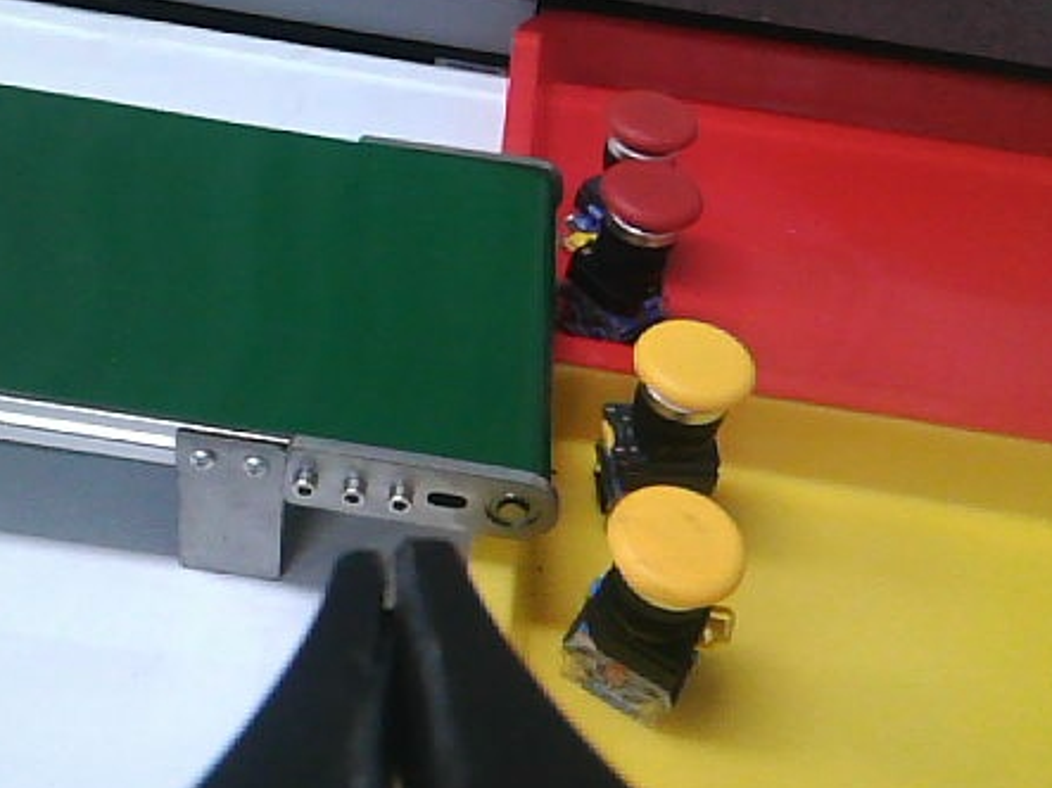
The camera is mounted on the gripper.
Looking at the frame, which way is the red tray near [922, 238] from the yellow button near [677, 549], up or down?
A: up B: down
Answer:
A: up
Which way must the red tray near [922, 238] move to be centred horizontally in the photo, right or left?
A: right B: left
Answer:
B: left
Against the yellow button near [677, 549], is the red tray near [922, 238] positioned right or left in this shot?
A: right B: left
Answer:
A: right
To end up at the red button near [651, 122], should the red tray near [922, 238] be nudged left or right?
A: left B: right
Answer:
A: left
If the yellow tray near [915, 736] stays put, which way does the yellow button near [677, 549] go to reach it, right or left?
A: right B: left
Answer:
A: right
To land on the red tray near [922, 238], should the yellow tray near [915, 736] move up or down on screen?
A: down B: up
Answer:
B: up
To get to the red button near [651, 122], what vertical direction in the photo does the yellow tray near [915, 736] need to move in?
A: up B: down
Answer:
A: up
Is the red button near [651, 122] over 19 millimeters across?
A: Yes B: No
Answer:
A: Yes
